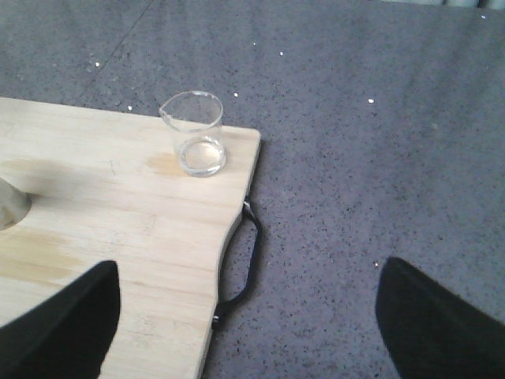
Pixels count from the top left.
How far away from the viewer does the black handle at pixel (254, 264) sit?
0.299 m
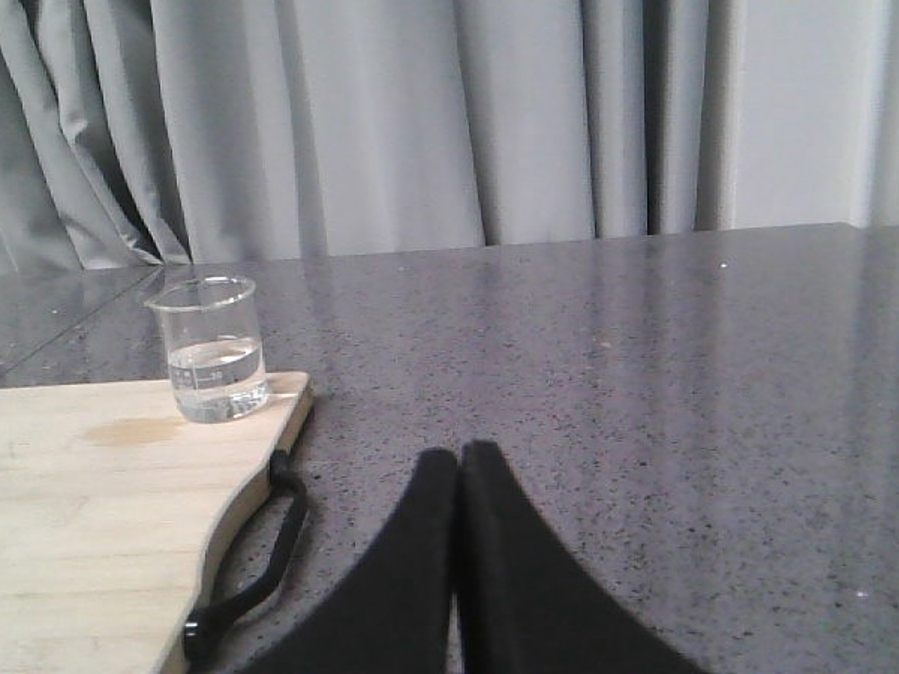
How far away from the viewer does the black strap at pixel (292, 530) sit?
0.280 m
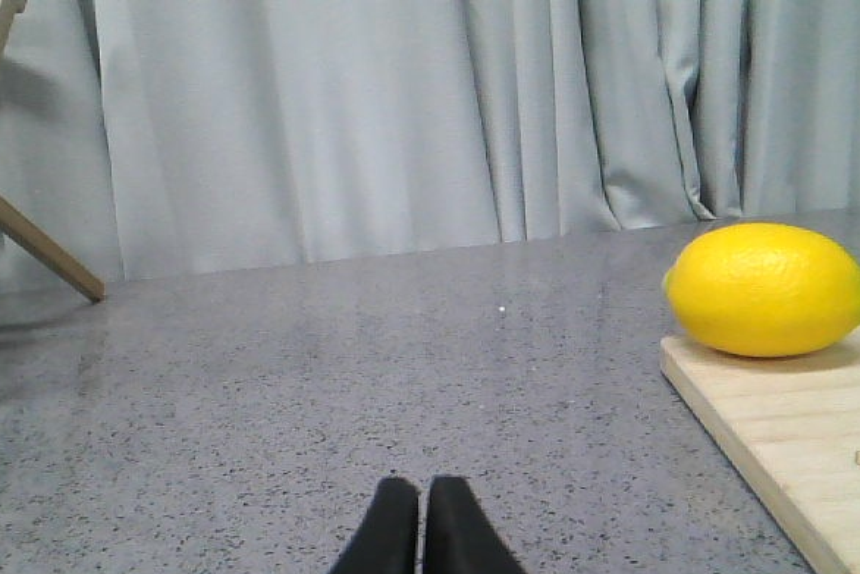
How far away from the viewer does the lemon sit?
0.322 m
